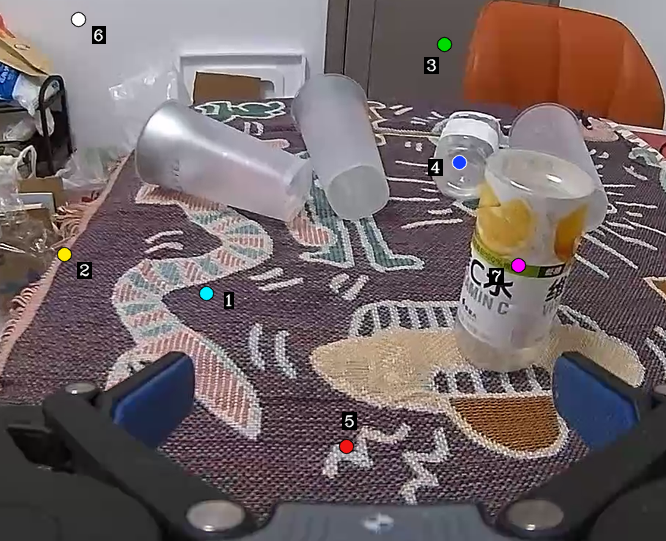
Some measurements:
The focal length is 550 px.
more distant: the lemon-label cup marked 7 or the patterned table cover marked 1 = patterned table cover
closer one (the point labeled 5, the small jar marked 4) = point labeled 5
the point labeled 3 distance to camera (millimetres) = 1839
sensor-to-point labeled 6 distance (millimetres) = 1658
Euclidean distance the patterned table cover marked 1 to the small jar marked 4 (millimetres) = 268
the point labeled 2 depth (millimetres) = 425
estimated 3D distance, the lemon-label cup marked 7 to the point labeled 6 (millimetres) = 1932
